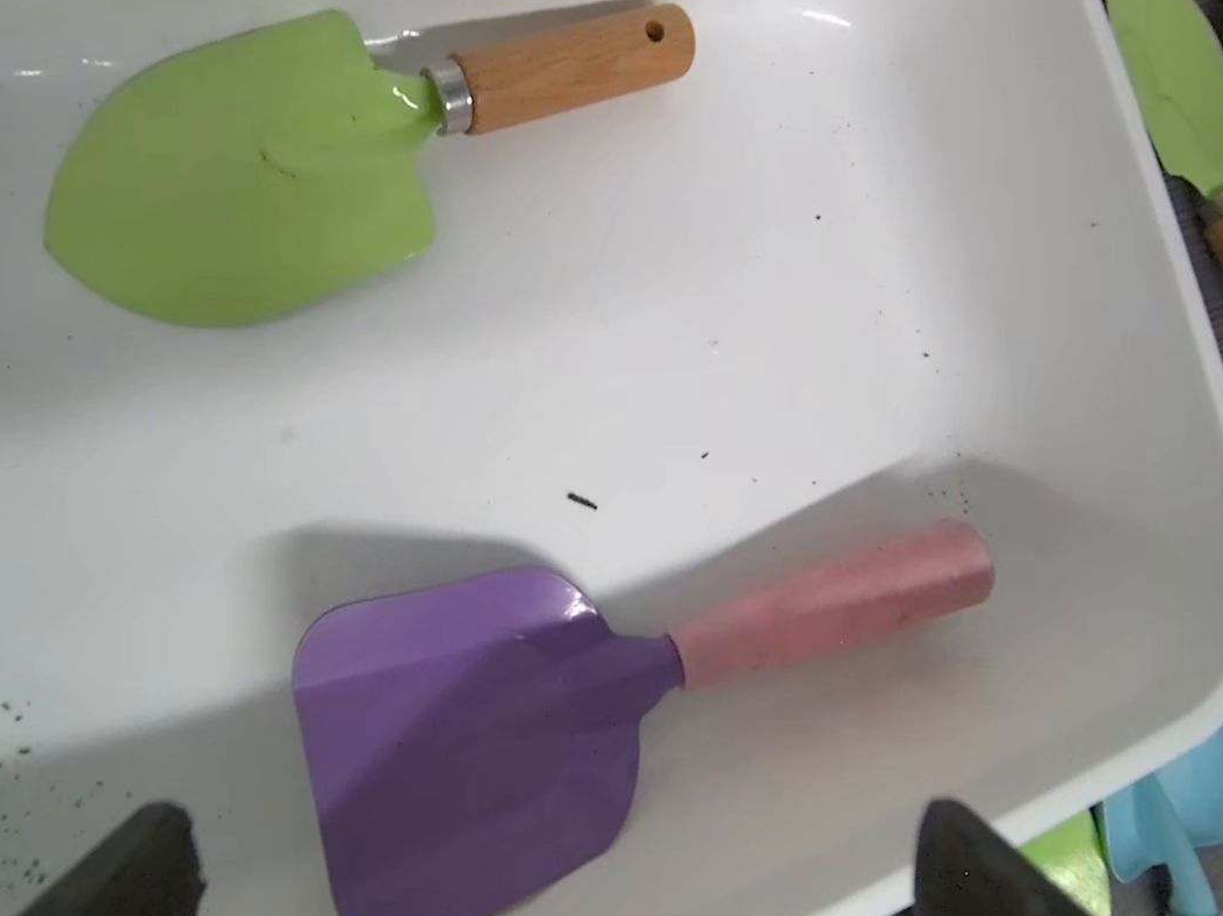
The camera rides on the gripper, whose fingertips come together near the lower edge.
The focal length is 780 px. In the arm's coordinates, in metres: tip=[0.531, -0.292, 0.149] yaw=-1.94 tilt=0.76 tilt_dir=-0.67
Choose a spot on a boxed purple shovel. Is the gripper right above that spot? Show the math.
Boxed purple shovel: at (459, 757)
Spot straight below the gripper: (424, 737)
Error right in the picture ≈ 0.008 m
Error up in the picture ≈ -0.005 m
Picture right, in the arm's axes = (cos(yaw), sin(yaw)) = (cos(-1.94), sin(-1.94)) = (-0.361, -0.933)
Picture up, in the arm's axes = (-sin(yaw), cos(yaw)) = (0.933, -0.361)
Move = error right × picture right + error up × picture up = 0.008 × (-0.361, -0.933) + (-0.005) × (0.933, -0.361) = (-0.008, -0.006) m
Target = tip + move = (0.531, -0.292) + (-0.008, -0.006) = (0.523, -0.298) m
Length of the move = √((-0.008)² + (-0.006)²) = 0.010 m
Lined up (within 0.02 m)? 0.010 < 0.02, so yes
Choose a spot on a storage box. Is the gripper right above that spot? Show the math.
Storage box: at (726, 321)
Spot straight below the gripper: (424, 737)
Error right in the picture ≈ 0.092 m
Error up in the picture ≈ 0.112 m
Picture right, in the arm's axes = (cos(yaw), sin(yaw)) = (cos(-1.94), sin(-1.94)) = (-0.361, -0.933)
Picture up, in the arm's axes = (-sin(yaw), cos(yaw)) = (0.933, -0.361)
Move = error right × picture right + error up × picture up = 0.092 × (-0.361, -0.933) + 0.112 × (0.933, -0.361) = (0.071, -0.126) m
Target = tip + move = (0.531, -0.292) + (0.071, -0.126) = (0.602, -0.418) m
Length of the move = √(0.071² + (-0.126)²) = 0.145 m
Lined up (within 0.02 m)? 0.145 ≥ 0.02, so no
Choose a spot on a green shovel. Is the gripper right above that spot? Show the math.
Green shovel: at (245, 189)
Spot straight below the gripper: (424, 737)
Error right in the picture ≈ -0.052 m
Error up in the picture ≈ 0.126 m
Picture right, in the arm's axes = (cos(yaw), sin(yaw)) = (cos(-1.94), sin(-1.94)) = (-0.361, -0.933)
Picture up, in the arm's axes = (-sin(yaw), cos(yaw)) = (0.933, -0.361)
Move = error right × picture right + error up × picture up = -0.052 × (-0.361, -0.933) + 0.126 × (0.933, -0.361) = (0.136, 0.003) m
Target = tip + move = (0.531, -0.292) + (0.136, 0.003) = (0.667, -0.289) m
Length of the move = √(0.136² + 0.003²) = 0.136 m
Lined up (within 0.02 m)? 0.136 ≥ 0.02, so no
